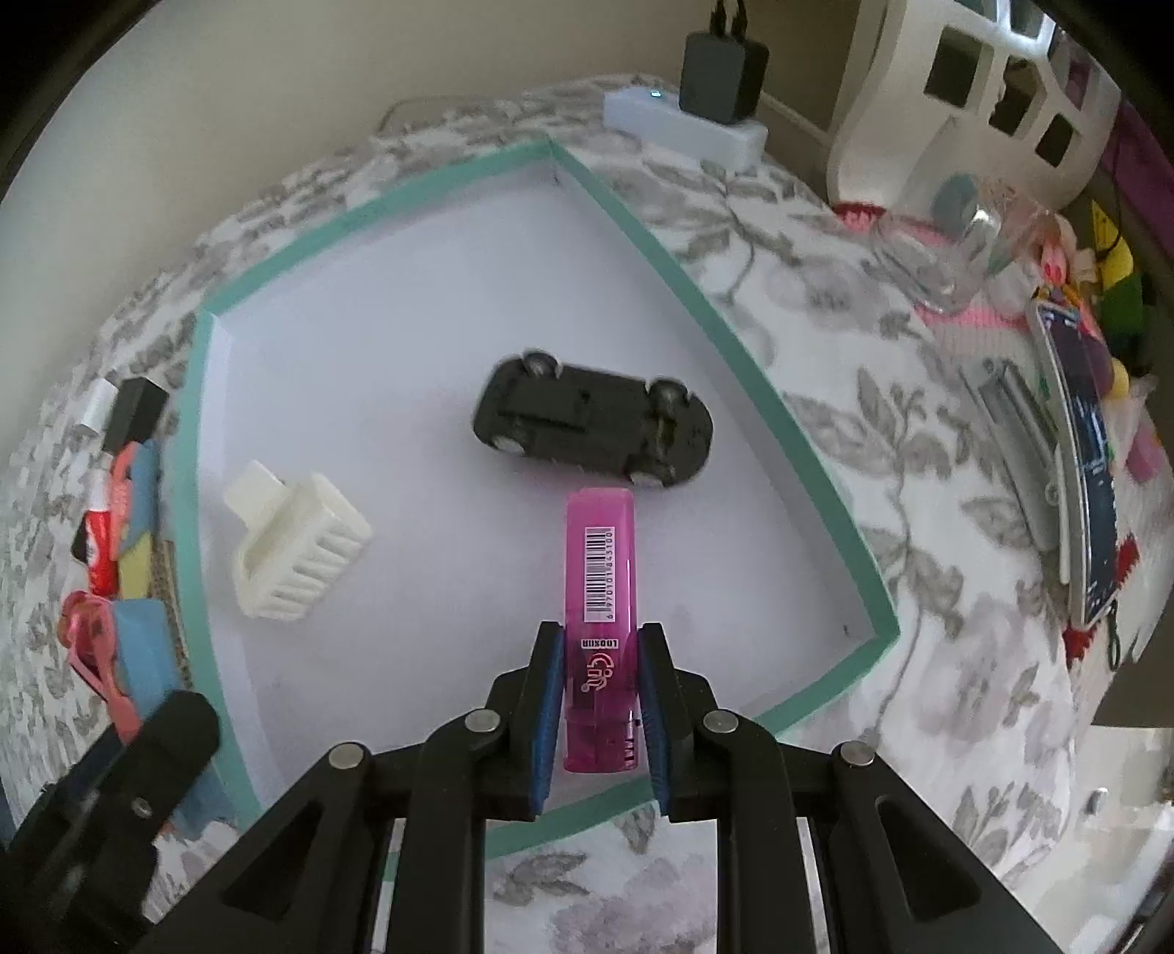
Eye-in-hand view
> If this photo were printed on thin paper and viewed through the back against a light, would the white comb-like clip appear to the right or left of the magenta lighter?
Right.
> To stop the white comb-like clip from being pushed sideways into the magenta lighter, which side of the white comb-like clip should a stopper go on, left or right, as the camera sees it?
Right.
